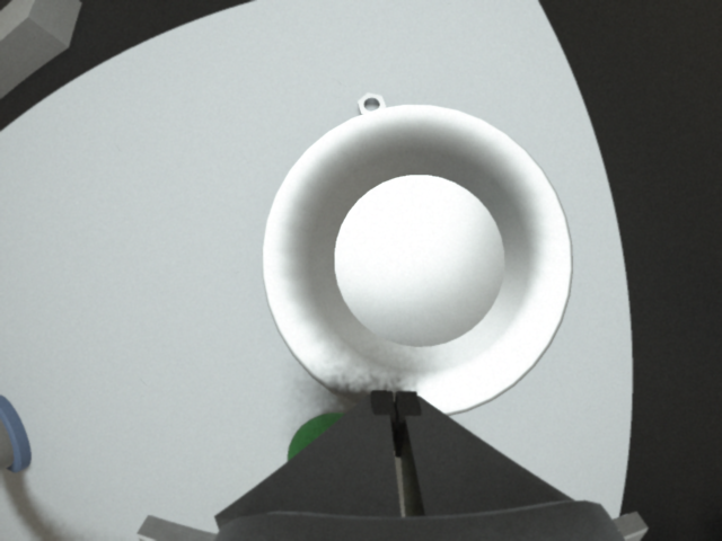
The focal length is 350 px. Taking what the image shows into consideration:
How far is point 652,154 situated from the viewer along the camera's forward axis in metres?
0.83

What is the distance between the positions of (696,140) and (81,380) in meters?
1.69

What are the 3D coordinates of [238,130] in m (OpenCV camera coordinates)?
(-0.084, -0.097, 0.221)

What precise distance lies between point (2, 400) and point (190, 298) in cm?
29.8

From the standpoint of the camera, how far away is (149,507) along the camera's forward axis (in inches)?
8.60

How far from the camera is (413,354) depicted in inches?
8.12

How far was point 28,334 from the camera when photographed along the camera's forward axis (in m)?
0.23

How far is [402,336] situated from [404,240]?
57 millimetres

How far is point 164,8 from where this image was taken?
923 millimetres

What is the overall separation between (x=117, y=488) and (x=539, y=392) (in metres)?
0.35

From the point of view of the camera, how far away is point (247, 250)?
219 mm

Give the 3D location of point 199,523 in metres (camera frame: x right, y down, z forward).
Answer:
(-0.132, 0.207, 0.216)

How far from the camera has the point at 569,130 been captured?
21.0 cm

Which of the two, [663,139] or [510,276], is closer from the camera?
[510,276]

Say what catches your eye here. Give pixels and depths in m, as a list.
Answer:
- nut (368, 100): 0.212 m
- plate (417, 258): 0.209 m

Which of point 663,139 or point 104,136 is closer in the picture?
point 104,136

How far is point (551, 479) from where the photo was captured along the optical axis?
0.20m

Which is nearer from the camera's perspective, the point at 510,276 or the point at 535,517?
the point at 535,517
